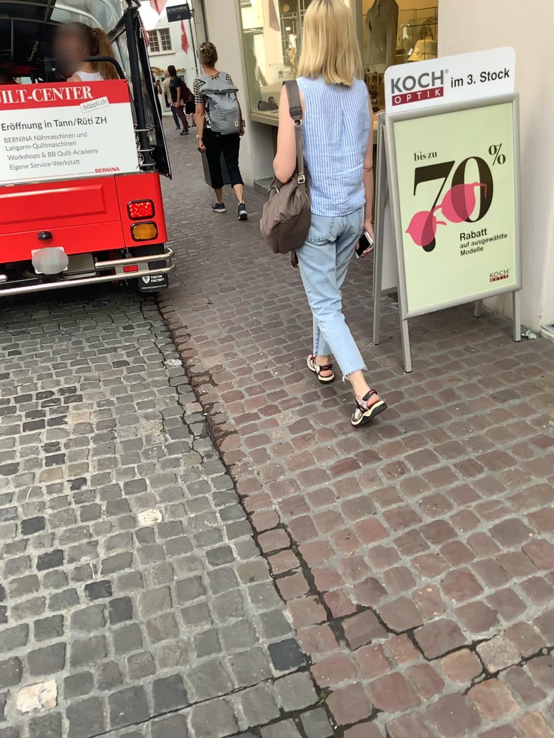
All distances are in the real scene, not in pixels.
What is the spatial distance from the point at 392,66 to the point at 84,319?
241 cm

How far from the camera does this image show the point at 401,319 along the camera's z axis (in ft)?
9.45

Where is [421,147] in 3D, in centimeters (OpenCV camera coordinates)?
(64, -95, 270)

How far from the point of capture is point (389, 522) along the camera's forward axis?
207 centimetres

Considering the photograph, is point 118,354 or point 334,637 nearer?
point 334,637

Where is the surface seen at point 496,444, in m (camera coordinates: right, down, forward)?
(0.84, 0.32, 2.34)

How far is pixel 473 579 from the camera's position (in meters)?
1.81

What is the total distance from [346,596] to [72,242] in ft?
8.93

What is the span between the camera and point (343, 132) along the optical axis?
2281 millimetres

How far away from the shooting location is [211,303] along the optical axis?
4016mm

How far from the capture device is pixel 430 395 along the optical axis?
2.70 m

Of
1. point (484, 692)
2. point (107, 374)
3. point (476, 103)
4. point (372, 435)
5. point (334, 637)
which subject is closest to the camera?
point (484, 692)

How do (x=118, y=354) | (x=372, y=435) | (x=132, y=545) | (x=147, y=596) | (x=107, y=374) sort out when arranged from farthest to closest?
1. (x=118, y=354)
2. (x=107, y=374)
3. (x=372, y=435)
4. (x=132, y=545)
5. (x=147, y=596)

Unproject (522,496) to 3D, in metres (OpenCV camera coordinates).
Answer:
(0.83, 0.46, 2.07)

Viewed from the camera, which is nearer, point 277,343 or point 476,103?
point 476,103

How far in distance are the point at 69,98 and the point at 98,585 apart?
8.75 ft

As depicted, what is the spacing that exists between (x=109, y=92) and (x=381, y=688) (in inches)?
128

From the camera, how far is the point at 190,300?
4.10 metres

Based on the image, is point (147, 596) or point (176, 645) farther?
point (147, 596)

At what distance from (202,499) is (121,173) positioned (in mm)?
2196

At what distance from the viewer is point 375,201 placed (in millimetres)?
2879

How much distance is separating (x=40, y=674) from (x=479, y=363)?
7.17 ft

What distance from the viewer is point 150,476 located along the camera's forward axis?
2.43 metres
